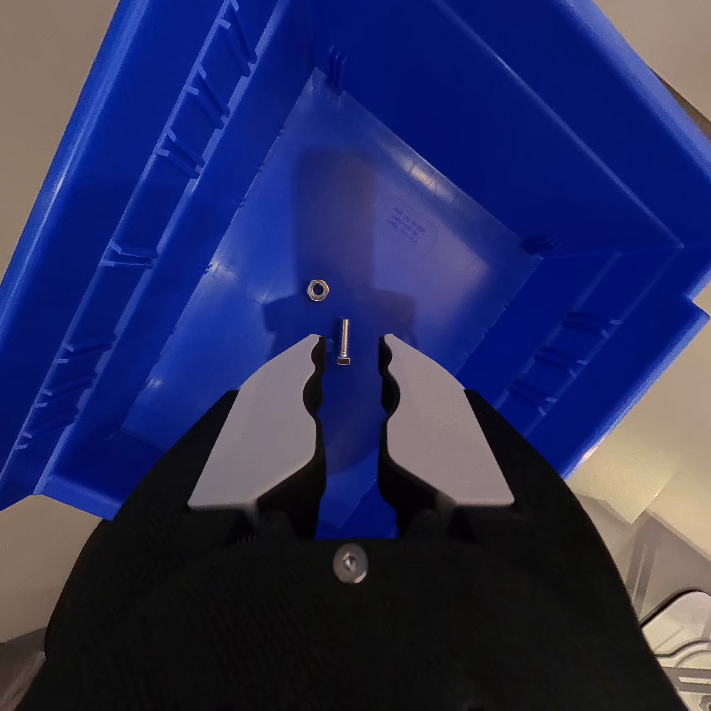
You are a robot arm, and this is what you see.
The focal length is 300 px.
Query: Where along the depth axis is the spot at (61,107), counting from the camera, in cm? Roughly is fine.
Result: 16 cm
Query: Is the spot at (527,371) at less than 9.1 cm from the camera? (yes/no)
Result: no
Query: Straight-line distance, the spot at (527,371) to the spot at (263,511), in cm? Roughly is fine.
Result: 16 cm
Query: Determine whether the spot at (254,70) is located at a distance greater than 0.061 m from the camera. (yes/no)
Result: yes
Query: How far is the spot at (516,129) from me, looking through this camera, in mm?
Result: 130 mm
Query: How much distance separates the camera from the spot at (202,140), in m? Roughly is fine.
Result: 0.12 m
